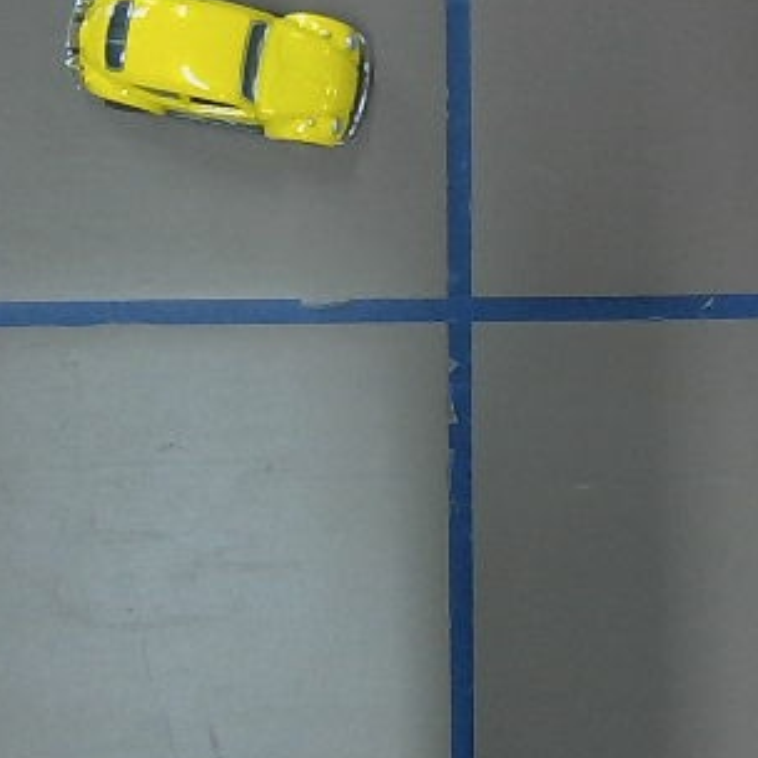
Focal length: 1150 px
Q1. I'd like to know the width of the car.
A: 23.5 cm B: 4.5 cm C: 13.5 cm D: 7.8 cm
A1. B

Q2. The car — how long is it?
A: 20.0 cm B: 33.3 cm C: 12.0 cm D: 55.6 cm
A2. C

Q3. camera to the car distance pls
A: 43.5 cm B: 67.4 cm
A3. A

